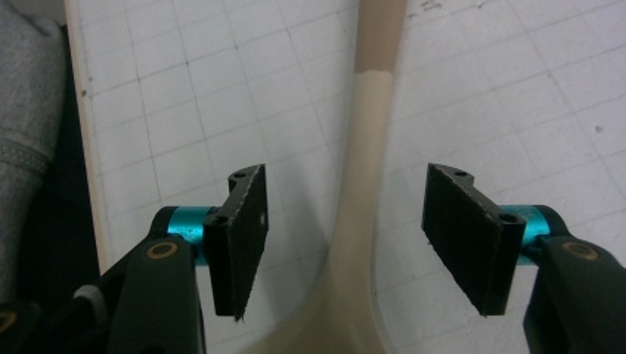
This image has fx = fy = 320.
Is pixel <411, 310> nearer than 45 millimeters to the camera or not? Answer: nope
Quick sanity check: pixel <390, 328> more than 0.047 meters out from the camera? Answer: yep
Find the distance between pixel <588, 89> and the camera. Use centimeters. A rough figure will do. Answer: 13 centimeters
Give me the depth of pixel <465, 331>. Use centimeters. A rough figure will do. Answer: 11 centimeters
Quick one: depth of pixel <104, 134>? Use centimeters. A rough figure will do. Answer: 14 centimeters
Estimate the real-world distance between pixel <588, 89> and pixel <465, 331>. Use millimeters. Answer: 105 millimeters
